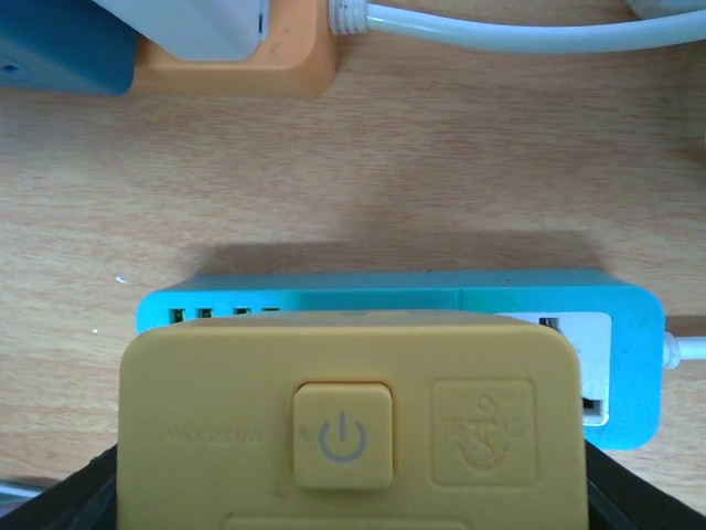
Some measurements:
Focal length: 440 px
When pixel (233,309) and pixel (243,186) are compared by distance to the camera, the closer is pixel (233,309).
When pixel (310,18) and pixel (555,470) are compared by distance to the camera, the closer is pixel (555,470).
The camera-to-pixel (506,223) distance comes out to 15.0 centimetres.
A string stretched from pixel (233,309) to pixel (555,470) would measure 10.4 centimetres.
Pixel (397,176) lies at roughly 15.3 centimetres from the camera.
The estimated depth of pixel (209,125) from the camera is 16.0 centimetres.
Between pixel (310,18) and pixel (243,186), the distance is 6.3 centimetres.
